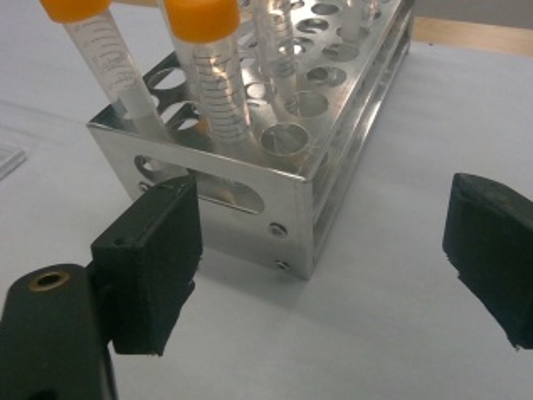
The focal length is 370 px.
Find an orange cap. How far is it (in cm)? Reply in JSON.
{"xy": [204, 21], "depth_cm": 10.3}
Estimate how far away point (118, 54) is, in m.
0.135
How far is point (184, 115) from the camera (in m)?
0.154
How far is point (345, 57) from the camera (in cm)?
17.6
